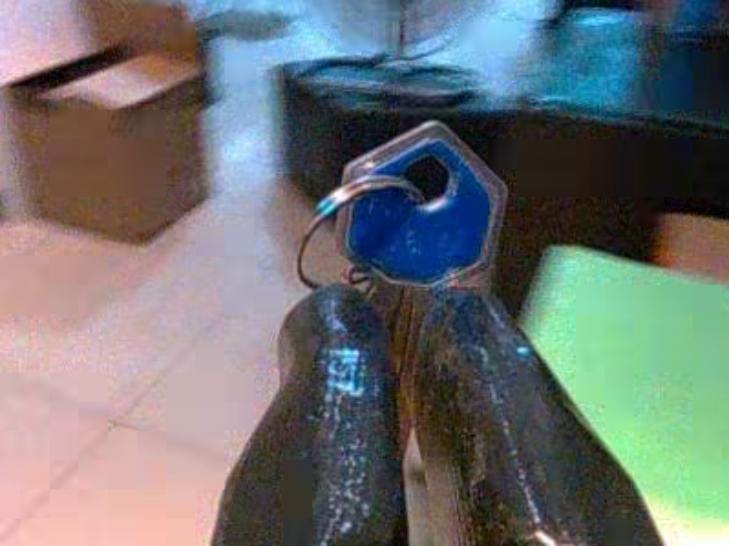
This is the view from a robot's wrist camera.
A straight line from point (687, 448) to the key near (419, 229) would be 0.360 metres long.
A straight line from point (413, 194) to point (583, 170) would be 0.829 metres long.
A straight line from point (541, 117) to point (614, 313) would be 0.426 metres long.
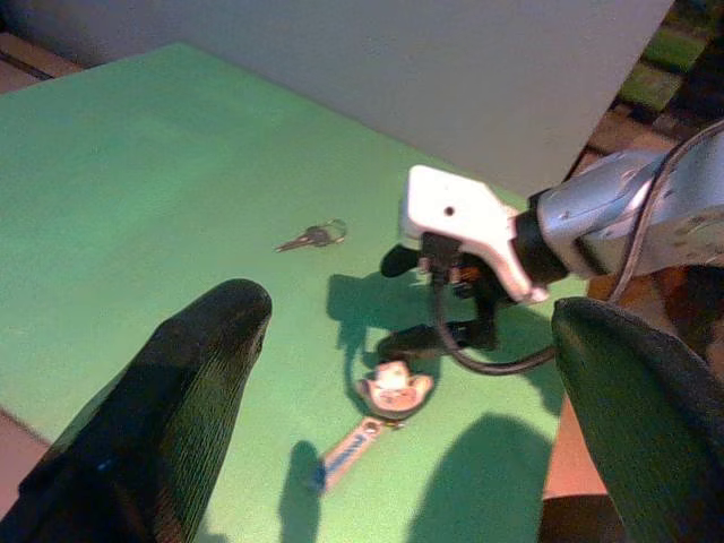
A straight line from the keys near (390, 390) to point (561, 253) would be 0.136 metres long.
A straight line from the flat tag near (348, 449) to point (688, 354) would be 0.244 metres long.
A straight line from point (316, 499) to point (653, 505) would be 0.231 metres long.
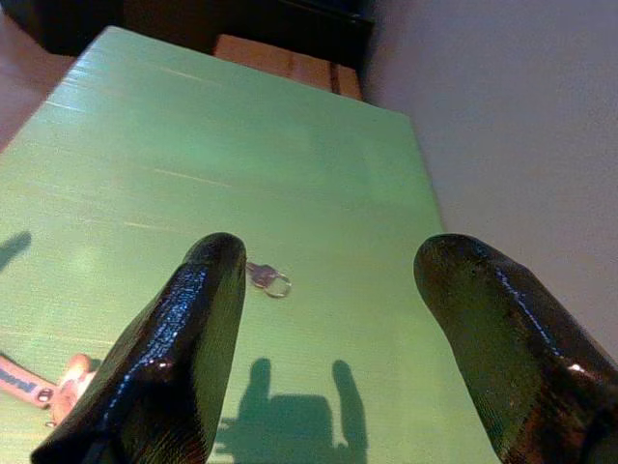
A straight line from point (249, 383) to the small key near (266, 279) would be 0.085 metres long.
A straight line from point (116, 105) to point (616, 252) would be 0.449 metres long.
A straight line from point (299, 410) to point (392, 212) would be 0.237 metres long.
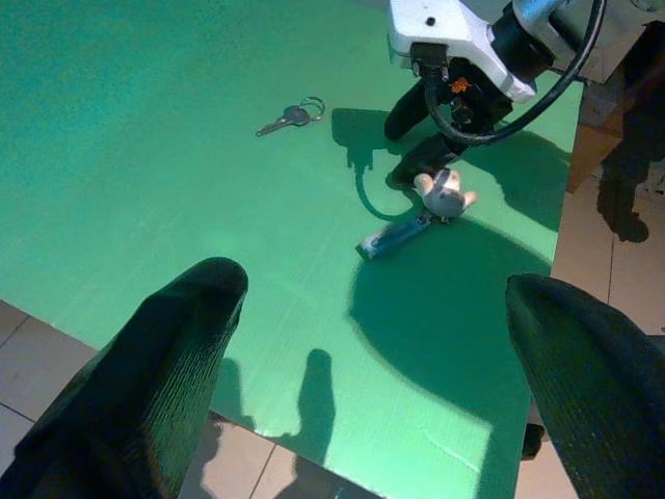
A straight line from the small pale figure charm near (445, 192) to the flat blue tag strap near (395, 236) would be 0.051 metres long.
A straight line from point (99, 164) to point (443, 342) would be 0.278 metres long.
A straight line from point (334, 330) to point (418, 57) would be 0.171 metres long.
